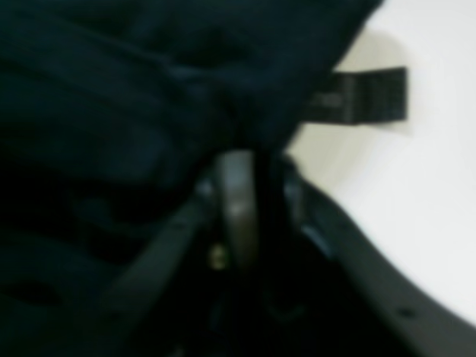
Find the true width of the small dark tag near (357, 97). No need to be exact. 2 cm
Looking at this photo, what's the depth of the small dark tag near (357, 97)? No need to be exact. 12 cm
